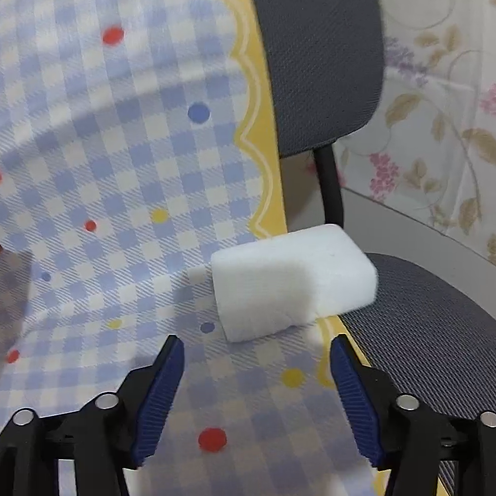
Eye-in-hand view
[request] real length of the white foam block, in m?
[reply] The overall length of the white foam block works out to 0.104 meters.
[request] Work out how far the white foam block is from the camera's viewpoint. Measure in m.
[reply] Along the camera's viewing axis, the white foam block is 0.194 meters out.
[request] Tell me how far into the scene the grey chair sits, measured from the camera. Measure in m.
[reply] The depth of the grey chair is 0.149 meters.
